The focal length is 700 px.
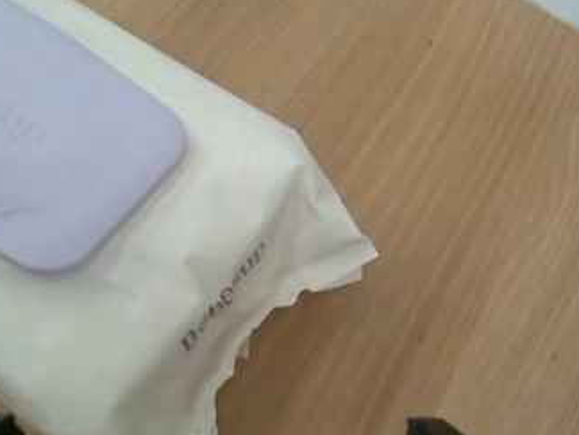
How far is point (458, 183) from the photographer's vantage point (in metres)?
0.305

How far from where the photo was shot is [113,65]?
0.224 meters

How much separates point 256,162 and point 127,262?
52mm

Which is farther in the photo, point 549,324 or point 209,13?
point 209,13

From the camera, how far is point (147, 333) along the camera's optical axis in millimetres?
189

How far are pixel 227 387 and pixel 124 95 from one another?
108 millimetres

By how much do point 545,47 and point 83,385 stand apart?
278mm

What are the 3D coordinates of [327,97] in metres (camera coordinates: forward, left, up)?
(0.313, -0.017, 0.053)

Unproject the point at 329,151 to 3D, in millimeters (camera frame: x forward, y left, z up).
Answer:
(301, -17, 28)

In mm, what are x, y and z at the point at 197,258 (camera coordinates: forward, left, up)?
(199, 26, -12)

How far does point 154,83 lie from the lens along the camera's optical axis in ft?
0.739

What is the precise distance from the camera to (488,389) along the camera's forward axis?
0.265 m

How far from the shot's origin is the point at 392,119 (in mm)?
314

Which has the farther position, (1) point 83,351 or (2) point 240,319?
(2) point 240,319

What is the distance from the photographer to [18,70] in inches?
8.35

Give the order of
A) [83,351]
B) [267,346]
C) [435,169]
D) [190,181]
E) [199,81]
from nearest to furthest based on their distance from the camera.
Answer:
[83,351] < [190,181] < [199,81] < [267,346] < [435,169]

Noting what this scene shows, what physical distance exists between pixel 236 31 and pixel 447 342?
16.7cm

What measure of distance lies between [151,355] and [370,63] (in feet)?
0.628

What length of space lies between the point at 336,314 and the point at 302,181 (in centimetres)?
6.6

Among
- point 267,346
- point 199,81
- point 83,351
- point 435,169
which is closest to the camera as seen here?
point 83,351

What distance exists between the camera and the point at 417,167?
1.000 ft

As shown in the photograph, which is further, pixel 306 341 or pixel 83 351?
pixel 306 341

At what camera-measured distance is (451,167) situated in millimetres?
308
